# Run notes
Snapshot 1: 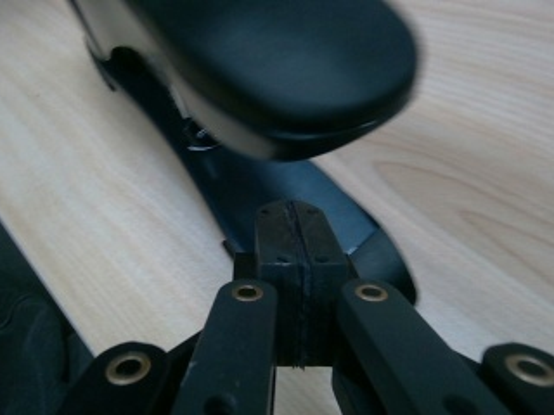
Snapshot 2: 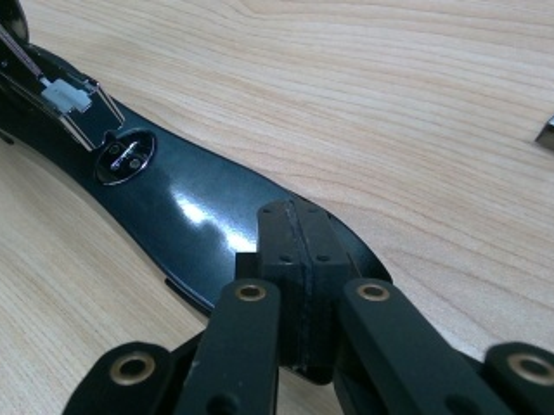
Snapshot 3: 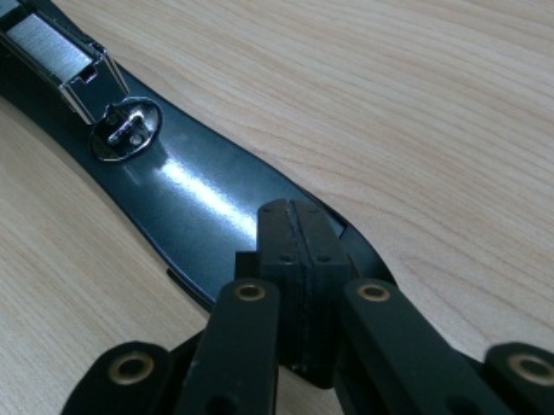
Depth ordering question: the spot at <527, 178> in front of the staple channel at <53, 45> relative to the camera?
No

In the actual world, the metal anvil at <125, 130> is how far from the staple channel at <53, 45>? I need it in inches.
1.4 in

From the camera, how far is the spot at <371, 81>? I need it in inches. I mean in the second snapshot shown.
6.5 in

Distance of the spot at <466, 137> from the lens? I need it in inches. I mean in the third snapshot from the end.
6.5 in

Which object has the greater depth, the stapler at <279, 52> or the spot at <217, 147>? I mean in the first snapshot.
The spot at <217, 147>

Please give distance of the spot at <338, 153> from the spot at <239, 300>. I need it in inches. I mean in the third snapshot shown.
3.6 in

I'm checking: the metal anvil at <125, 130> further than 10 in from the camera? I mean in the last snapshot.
No

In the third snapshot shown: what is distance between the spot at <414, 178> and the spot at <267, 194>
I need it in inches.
2.4 in

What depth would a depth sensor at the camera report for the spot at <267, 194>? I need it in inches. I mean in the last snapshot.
4.4 in

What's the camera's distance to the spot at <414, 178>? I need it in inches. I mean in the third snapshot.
5.5 in

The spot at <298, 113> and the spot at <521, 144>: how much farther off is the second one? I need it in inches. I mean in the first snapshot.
3.1 in

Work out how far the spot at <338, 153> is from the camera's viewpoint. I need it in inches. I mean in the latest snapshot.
5.7 in

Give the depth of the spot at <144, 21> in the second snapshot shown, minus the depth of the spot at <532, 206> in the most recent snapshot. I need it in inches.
3.6 in

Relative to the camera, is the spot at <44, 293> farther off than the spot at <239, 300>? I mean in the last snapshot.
Yes

